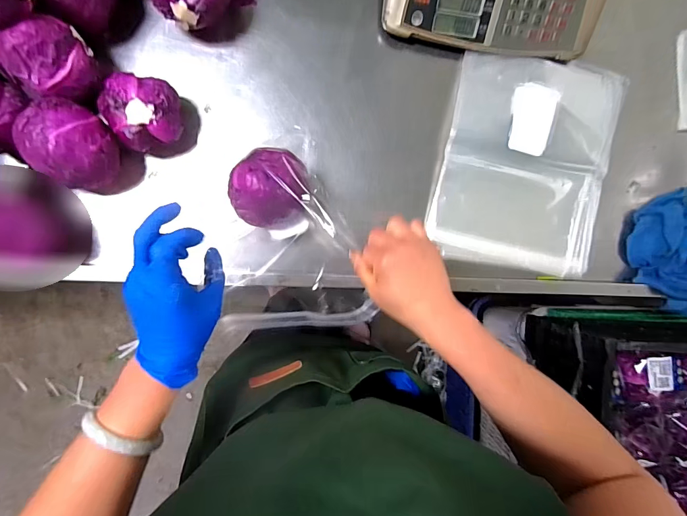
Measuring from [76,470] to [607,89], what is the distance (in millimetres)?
863

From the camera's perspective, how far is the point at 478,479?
242 mm

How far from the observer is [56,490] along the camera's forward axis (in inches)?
11.92

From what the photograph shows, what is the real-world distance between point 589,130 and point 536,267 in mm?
239

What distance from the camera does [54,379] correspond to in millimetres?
1256

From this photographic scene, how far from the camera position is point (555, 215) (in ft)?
2.066

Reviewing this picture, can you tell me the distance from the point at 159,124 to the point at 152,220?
0.277 m

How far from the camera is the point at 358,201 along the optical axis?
0.608 m

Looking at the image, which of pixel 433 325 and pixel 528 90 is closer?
pixel 433 325

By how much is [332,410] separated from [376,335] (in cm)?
37.8

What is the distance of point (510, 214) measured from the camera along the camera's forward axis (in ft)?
2.054

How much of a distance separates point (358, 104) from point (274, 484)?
1.806ft

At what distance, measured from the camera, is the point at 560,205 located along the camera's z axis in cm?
62.7

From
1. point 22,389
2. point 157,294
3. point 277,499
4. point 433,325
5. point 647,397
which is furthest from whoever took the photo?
point 22,389

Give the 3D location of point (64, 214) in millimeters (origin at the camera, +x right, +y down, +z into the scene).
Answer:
(-429, -66, 567)

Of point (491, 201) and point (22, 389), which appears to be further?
point (22, 389)

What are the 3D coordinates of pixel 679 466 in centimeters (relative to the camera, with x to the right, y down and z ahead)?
(66.8, 41.5, 73.4)

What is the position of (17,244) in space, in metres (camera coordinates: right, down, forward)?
(-0.448, -0.019, 0.508)

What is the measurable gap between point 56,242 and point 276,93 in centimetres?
40.5

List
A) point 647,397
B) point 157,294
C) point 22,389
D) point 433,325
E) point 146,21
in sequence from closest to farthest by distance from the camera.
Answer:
point 157,294
point 433,325
point 146,21
point 647,397
point 22,389

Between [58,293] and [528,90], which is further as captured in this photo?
[58,293]

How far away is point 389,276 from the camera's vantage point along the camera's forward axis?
375mm

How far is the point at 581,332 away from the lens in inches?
23.92
